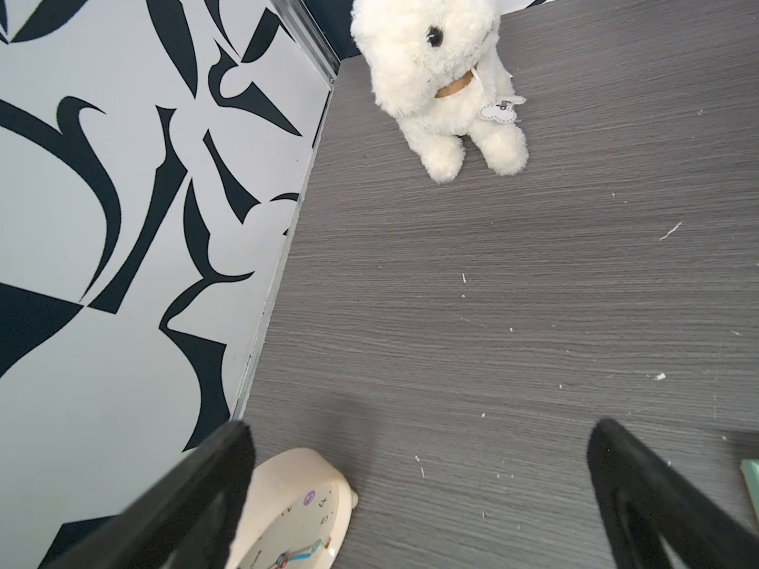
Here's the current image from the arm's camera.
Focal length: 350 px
Where does the cream clock seen at (298, 506) sit laterally compared with the fingertips? I need it in mm.
=> 83 mm to the left
what is distance of the cream clock seen at (298, 506) to the camera
I need it in mm.
=> 255 mm
how far is the cream clock seen at (298, 506) off the gripper line vertically in the hand cam
I need it in mm.
=> 187 mm down
